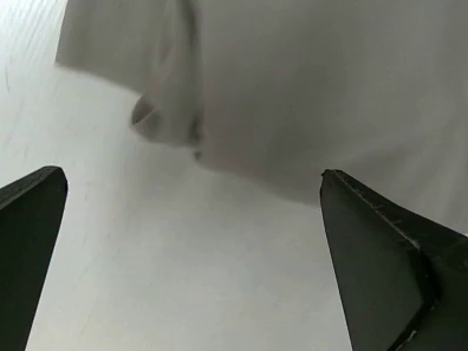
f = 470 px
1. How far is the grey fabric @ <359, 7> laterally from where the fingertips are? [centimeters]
right by 8.1
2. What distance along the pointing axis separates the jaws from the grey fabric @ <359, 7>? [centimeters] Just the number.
11.1
